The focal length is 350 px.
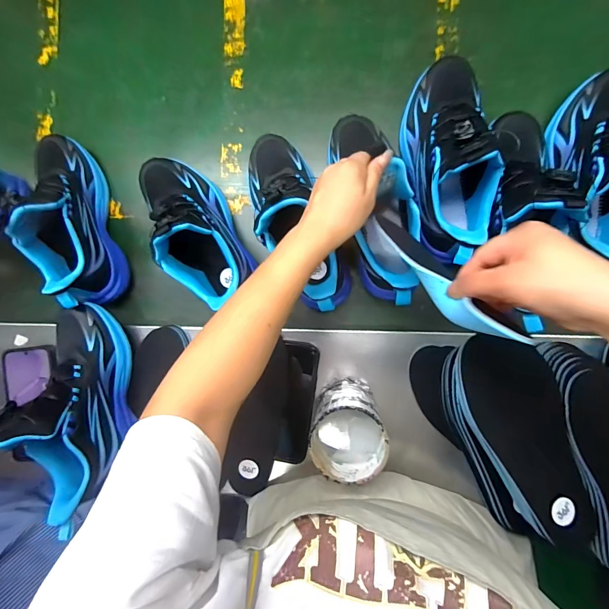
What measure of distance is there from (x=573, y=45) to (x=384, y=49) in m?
0.25

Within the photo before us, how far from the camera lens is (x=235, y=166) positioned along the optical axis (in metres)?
0.53

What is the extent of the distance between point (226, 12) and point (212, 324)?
51.4 cm

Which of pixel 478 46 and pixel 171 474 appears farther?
pixel 478 46

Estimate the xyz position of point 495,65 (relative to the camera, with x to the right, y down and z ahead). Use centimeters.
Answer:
(26.4, -33.2, 49.2)

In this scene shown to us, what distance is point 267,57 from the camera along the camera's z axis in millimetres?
524

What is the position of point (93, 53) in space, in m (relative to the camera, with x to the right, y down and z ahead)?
(-0.335, -0.399, 0.561)

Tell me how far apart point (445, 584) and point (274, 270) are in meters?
0.24

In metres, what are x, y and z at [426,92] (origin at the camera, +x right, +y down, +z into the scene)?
(0.155, -0.270, 0.451)

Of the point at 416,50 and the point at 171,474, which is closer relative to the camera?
the point at 171,474

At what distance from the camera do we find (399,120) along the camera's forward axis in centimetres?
49.1

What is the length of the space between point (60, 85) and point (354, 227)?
571 millimetres

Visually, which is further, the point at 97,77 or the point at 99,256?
the point at 97,77

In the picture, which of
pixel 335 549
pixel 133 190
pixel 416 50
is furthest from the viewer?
pixel 133 190

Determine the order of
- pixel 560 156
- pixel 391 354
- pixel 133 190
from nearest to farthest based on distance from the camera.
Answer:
pixel 560 156 < pixel 133 190 < pixel 391 354

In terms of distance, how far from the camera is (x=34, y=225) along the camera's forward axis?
0.46m

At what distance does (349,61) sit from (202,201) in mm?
292

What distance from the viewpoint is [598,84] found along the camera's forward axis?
434mm

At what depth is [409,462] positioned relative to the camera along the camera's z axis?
511mm

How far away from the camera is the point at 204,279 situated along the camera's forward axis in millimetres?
470

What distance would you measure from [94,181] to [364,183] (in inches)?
16.51

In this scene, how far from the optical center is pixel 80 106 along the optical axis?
1.845 ft

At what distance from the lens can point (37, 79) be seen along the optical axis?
0.57m
